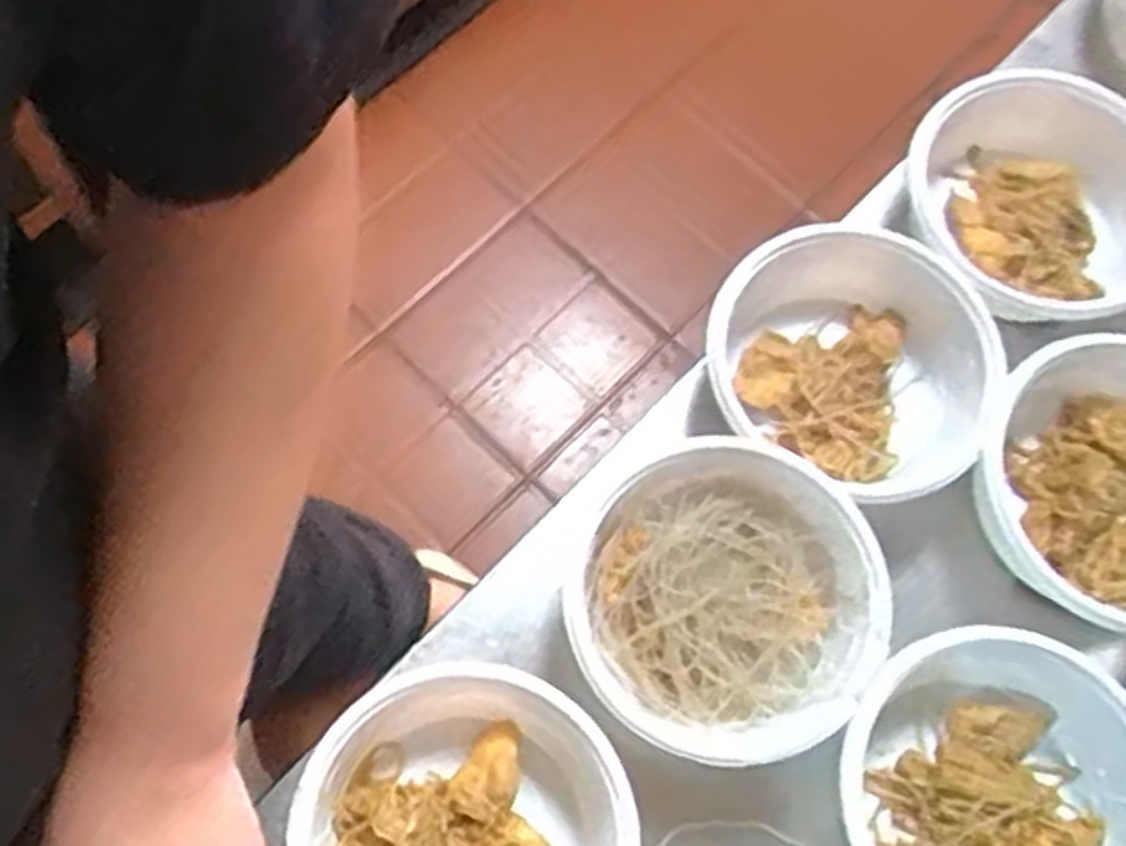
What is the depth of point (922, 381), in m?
0.610
